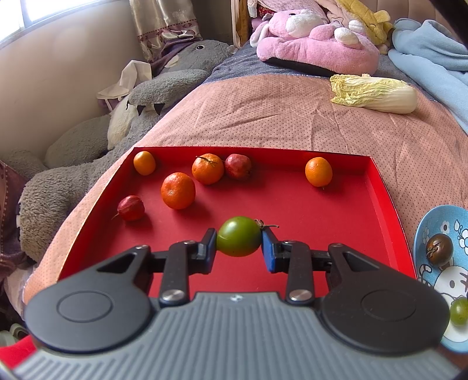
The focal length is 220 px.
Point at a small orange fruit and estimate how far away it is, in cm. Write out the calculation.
Position in the image: (177, 189)
Endpoints: (174, 172), (181, 209)
Size in pixels = √((181 - 174)² + (209 - 172)²) = 38 px
Actual size ≈ 4.0 cm
Distance from the camera = focal length · actual size / size in pixels = 220 · 4.0 / 38 = 23.2 cm
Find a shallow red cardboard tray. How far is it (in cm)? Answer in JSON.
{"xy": [353, 212], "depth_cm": 22.9}
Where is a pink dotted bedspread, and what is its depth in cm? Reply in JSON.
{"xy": [420, 149], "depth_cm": 28.6}
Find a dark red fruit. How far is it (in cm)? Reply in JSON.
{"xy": [130, 209], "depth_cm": 21.7}
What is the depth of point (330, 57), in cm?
44.1
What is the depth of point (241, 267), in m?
0.194
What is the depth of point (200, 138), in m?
0.339
